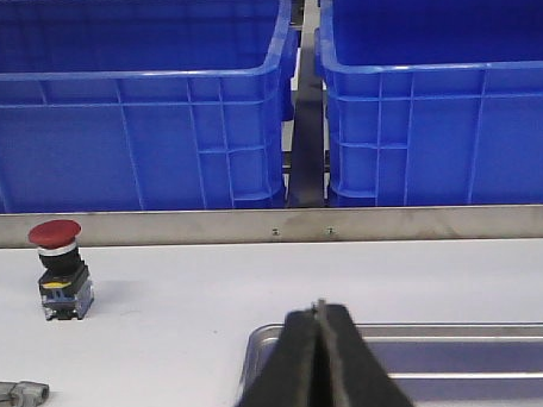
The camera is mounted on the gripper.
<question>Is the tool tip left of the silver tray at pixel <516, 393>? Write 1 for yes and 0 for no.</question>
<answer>1</answer>
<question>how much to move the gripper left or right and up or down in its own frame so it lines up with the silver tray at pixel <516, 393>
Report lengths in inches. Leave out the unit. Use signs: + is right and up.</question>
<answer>(5.1, -7.3)</answer>
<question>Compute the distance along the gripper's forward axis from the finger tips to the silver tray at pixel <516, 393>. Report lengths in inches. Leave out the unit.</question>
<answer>8.5</answer>
